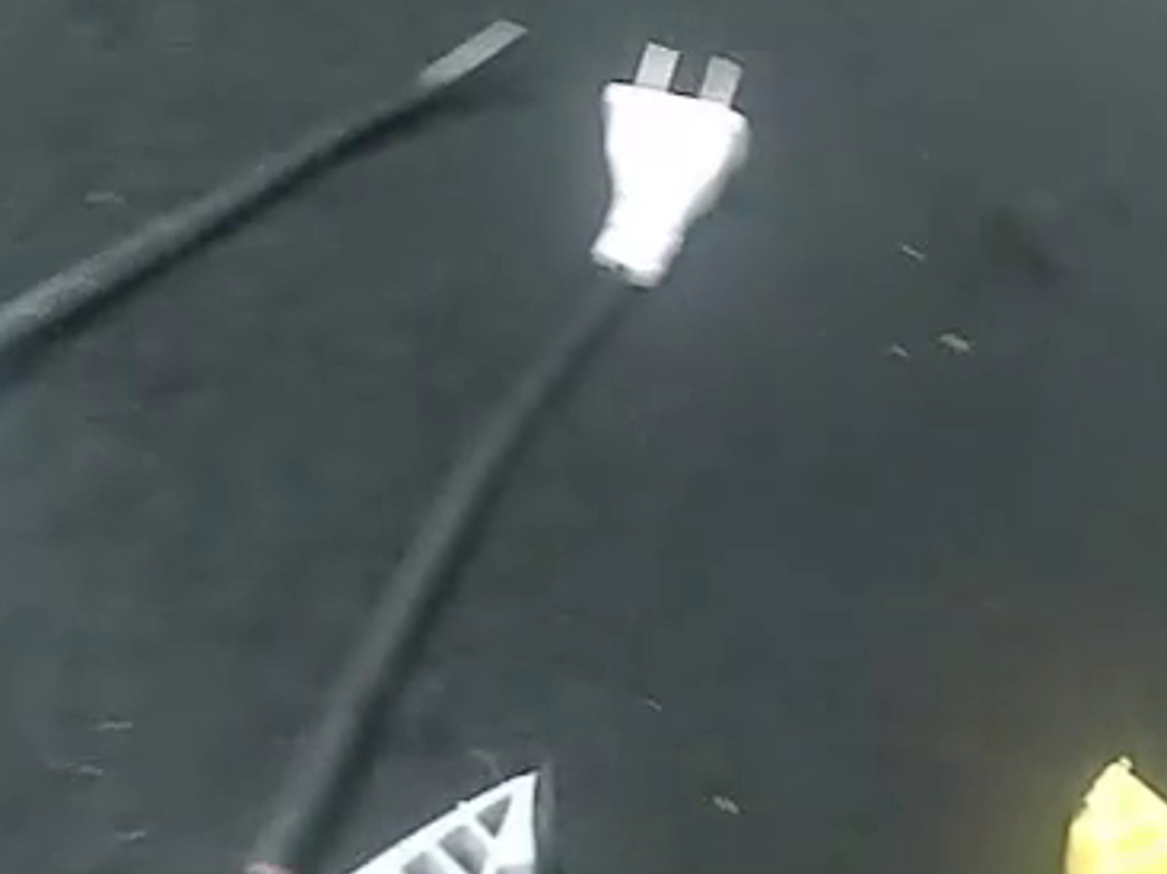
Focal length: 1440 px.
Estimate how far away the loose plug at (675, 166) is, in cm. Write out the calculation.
Actual size ≈ 2.6 cm
Edges: (607, 162), (734, 170)
Apparent size = √((734 - 607)² + (170 - 162)²) = 127 px
Distance from the camera = focal length × actual size / apparent size = 1440 × 2.6 / 127 = 29.5 cm
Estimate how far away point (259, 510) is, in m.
0.224
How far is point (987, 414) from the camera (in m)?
0.270
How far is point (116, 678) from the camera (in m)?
0.204
